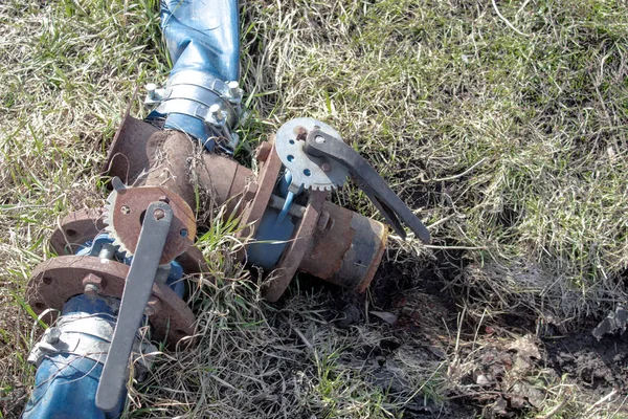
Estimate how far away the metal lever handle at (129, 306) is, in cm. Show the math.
Endpoints: (163, 199), (103, 410)
Real span ≈ 26.6 cm
Span in the image = sqrt((163 - 103)^2 + (410 - 199)^2) = 219 px
Focal length ≈ 1460 px
Distance from the camera = focal length * real span / span in the image = 1460 * 26.6 / 219 = 177.3 cm
